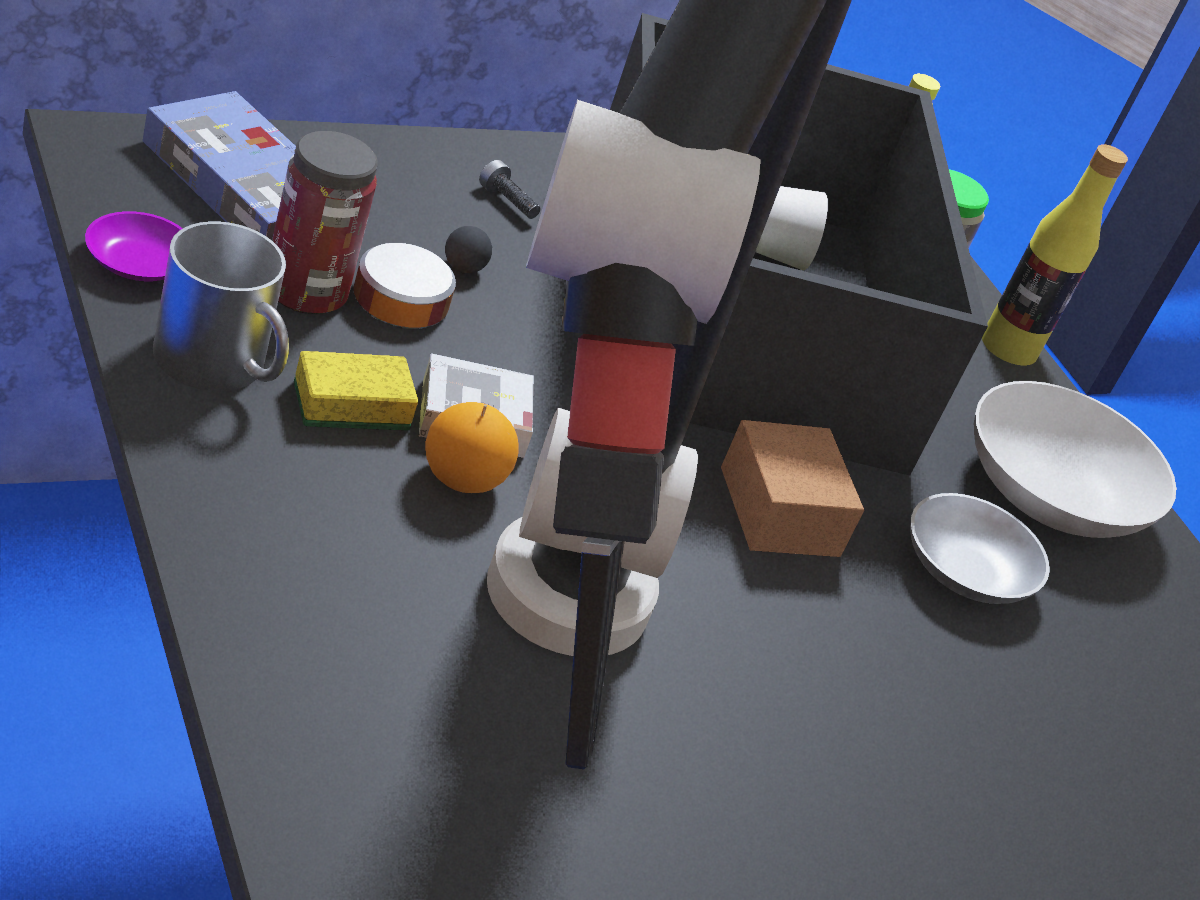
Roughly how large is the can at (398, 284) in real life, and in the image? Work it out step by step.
Actual span ~ 8.3 cm
Endpoints: (357, 274), (451, 297)
Span in pixels = sqrt((451 - 357)**2 + (297 - 274)**2) = 97 px
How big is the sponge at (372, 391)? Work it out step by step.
Actual span ~ 9.6 cm
Endpoints: (295, 388), (415, 393)
Span in pixels = sqrt((415 - 295)**2 + (393 - 388)**2) = 120 px
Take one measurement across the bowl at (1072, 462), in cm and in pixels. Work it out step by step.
Actual span ~ 18.8 cm
Endpoints: (976, 411), (1165, 513)
Span in pixels = sqrt((1165 - 976)**2 + (513 - 411)**2) = 215 px
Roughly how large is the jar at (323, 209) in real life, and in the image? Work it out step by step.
Actual span ~ 15.5 cm
Endpoints: (298, 311), (342, 133)
Span in pixels = sqrt((342 - 298)**2 + (311 - 133)**2) = 183 px
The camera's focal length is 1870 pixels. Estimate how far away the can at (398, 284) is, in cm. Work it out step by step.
Depth = focal length * actual span / span in pixels = 1870 * 8.3 / 97 = 160.0 cm
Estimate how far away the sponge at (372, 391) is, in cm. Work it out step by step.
Depth = focal length * actual span / span in pixels = 1870 * 9.6 / 120 = 149.6 cm
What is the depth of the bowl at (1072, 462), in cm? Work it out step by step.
Depth = focal length * actual span / span in pixels = 1870 * 18.8 / 215 = 163.5 cm
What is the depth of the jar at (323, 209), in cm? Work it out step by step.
Depth = focal length * actual span / span in pixels = 1870 * 15.5 / 183 = 158.4 cm
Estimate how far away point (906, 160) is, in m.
1.85
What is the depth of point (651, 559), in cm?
132.1
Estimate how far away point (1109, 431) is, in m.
1.74
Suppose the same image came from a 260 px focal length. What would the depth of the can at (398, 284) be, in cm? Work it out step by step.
Depth = focal length * actual span / span in pixels = 260 * 8.3 / 97 = 22.2 cm
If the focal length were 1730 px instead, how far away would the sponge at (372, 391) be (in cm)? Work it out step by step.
Depth = focal length * actual span / span in pixels = 1730 * 9.6 / 120 = 138.4 cm
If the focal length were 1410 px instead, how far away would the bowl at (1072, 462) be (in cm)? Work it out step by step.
Depth = focal length * actual span / span in pixels = 1410 * 18.8 / 215 = 123.3 cm
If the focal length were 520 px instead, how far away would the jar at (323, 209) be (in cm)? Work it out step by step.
Depth = focal length * actual span / span in pixels = 520 * 15.5 / 183 = 44.0 cm
